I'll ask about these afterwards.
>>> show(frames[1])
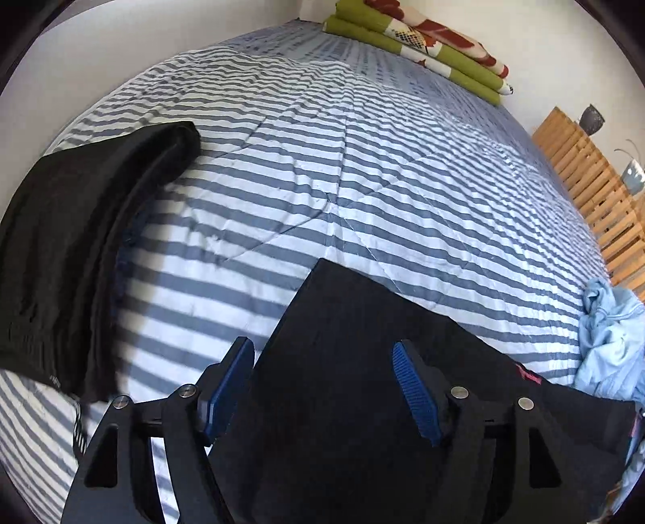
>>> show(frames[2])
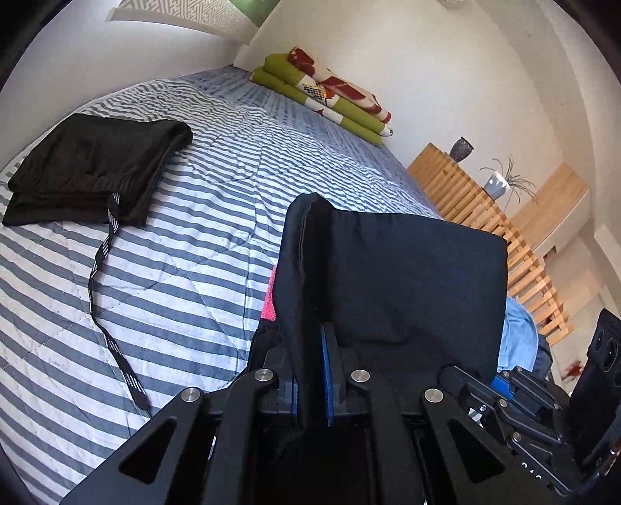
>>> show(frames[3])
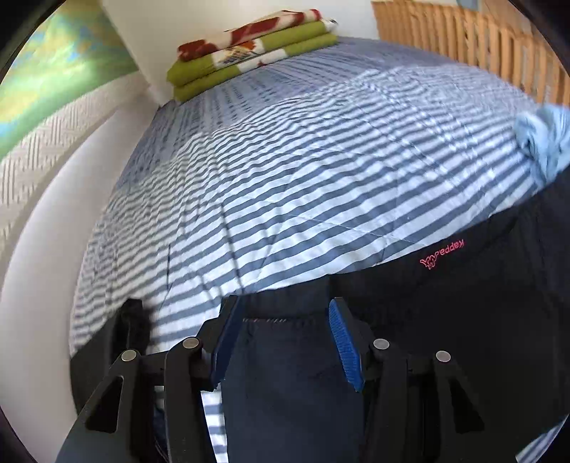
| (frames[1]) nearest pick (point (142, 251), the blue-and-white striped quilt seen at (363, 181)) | Point (142, 251) |
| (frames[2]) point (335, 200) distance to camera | 47.2 cm |
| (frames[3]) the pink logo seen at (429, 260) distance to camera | 15.3 cm |
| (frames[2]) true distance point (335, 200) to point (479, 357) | 39.8 cm |
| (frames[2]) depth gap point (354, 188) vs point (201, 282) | 35.9 cm |
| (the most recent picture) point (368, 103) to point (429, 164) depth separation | 10.3 cm |
